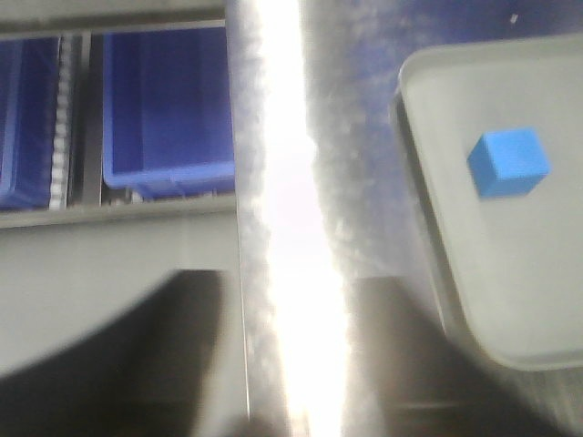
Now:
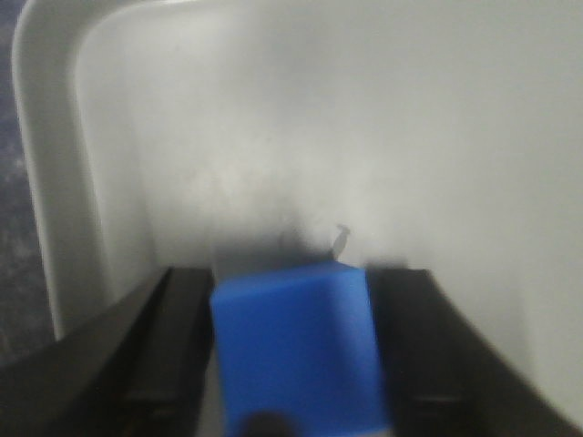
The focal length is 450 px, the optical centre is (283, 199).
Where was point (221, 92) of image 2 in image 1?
[463, 96]
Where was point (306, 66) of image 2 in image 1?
[495, 90]
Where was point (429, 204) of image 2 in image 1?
[552, 141]
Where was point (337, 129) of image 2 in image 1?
[510, 111]
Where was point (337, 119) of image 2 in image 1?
[509, 108]
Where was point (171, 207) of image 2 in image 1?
[446, 131]
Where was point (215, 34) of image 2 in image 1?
[459, 78]
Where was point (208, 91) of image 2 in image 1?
[457, 96]
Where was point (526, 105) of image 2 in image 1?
out of view
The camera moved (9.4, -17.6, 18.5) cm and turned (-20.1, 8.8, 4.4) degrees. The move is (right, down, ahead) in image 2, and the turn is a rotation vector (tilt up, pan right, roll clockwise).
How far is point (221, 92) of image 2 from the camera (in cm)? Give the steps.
In image 1: (463, 96)
Lens distortion: small
With the camera's turn undone = (463, 96) rotated by (20.1, -8.8, -4.4) degrees = (393, -96)
Parallax in y = -96 - 92 = -188 px
Pixels from centre = -96 - 199 = -295 px
Depth = (focal length × move down - pixels from centre × move ahead) / parallax = (450 × (-17.6) - (-295) × 18.5) / (-188) = (-7920 - (-5457.5)) / (-188) = -2462.5 / (-188) = 13.1 cm
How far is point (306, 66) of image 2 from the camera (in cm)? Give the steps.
In image 1: (495, 90)
Lens distortion: small
With the camera's turn undone = (495, 90) rotated by (20.1, -8.8, -4.4) degrees = (427, -104)
Parallax in y = -104 - 66 = -170 px
Pixels from centre = -104 - 199 = -303 px
Depth = (focal length × move down - pixels from centre × move ahead) / parallax = (450 × (-17.6) - (-303) × 18.5) / (-170) = (-7920 - (-5605.5)) / (-170) = -2314.5 / (-170) = 13.6 cm
